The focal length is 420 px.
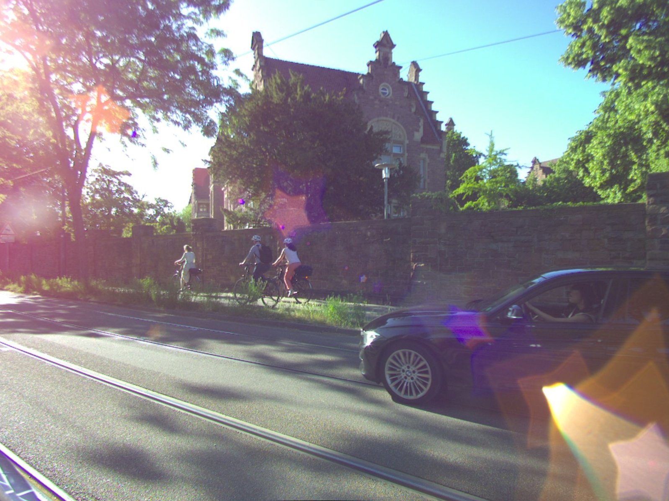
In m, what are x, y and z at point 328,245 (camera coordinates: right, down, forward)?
(-0.20, -0.14, 12.44)

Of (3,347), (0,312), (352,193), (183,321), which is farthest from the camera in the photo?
(352,193)

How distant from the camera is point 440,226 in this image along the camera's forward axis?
10339 millimetres

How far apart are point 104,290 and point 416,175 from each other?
46.1 feet

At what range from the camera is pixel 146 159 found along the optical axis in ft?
63.8

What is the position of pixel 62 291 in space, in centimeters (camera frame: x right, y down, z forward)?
(-1070, 155, 1607)

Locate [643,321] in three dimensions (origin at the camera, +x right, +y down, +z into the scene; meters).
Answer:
(2.74, 0.61, 3.79)

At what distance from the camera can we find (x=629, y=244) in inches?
319

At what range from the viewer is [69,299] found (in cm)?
1492

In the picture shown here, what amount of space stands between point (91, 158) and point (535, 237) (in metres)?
14.9

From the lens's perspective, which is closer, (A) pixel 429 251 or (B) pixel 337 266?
(A) pixel 429 251

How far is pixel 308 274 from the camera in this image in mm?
11347

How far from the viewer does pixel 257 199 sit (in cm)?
2463

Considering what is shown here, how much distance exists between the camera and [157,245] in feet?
59.3

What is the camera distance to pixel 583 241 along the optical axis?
853cm

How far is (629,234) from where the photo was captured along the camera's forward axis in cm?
813

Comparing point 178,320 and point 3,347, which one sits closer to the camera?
point 3,347

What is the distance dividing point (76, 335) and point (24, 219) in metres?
37.9

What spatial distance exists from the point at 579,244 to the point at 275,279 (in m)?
7.05

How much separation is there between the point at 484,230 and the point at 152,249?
1439 cm

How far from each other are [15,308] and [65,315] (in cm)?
306

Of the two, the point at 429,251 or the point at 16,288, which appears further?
the point at 16,288

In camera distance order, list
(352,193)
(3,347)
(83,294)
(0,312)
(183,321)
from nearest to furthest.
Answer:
(3,347) < (183,321) < (0,312) < (83,294) < (352,193)
